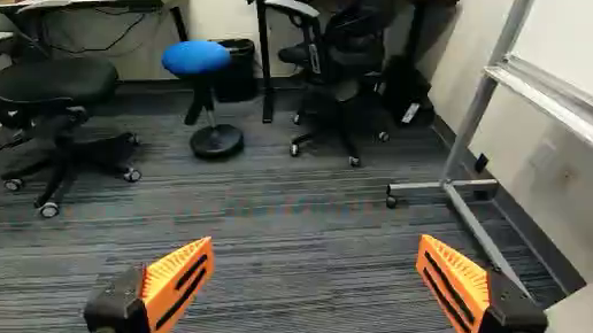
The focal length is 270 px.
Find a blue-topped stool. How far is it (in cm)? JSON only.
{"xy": [195, 61], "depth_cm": 124.9}
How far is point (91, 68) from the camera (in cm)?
130.5
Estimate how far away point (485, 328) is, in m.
0.113
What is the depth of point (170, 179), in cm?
150.9
